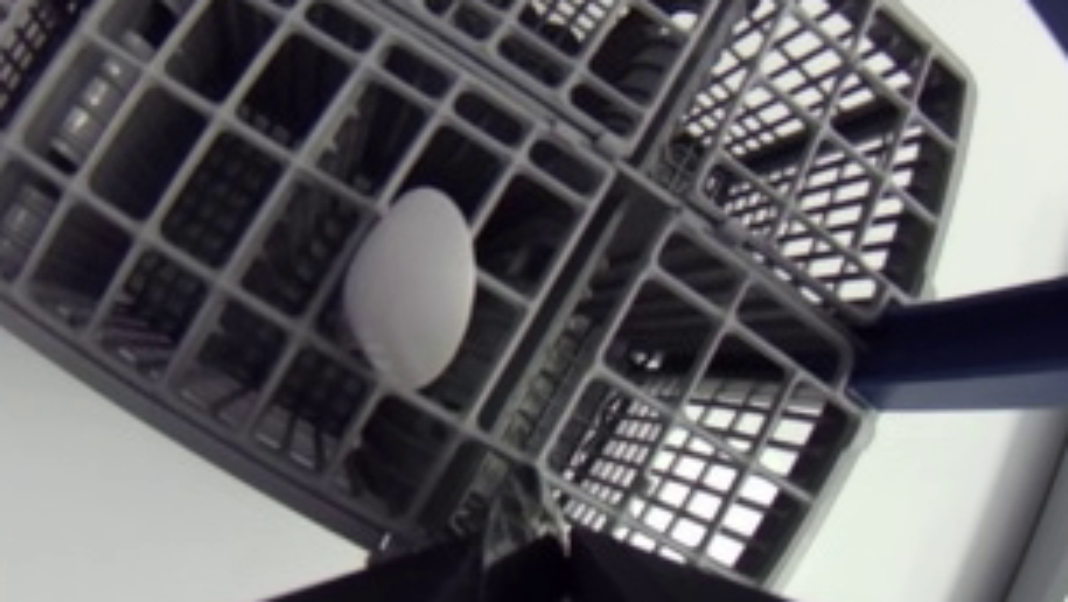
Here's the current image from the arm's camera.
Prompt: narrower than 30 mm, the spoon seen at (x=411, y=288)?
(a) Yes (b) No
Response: a

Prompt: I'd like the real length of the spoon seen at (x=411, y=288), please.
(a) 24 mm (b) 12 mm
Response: a

